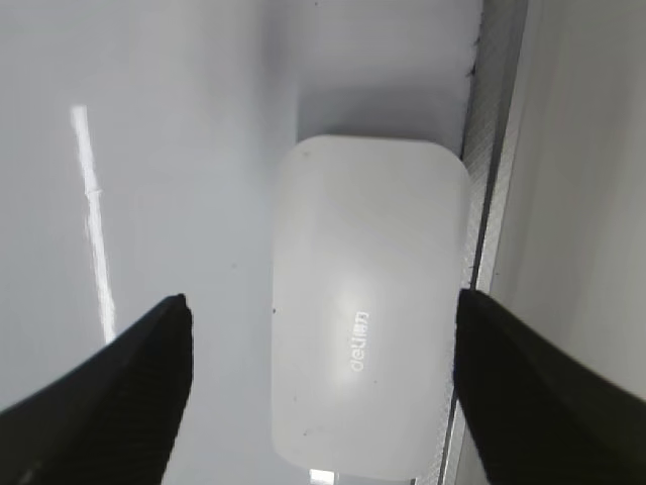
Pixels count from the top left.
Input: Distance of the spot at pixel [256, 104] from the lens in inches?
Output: 7.0 in
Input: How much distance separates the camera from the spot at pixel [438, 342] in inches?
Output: 6.6 in
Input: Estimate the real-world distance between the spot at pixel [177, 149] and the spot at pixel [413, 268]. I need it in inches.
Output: 3.9 in
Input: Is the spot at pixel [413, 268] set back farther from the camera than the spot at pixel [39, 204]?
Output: no
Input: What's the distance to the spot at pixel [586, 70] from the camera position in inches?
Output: 6.5 in
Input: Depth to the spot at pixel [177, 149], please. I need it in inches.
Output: 7.4 in
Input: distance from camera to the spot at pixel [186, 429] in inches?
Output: 9.1 in
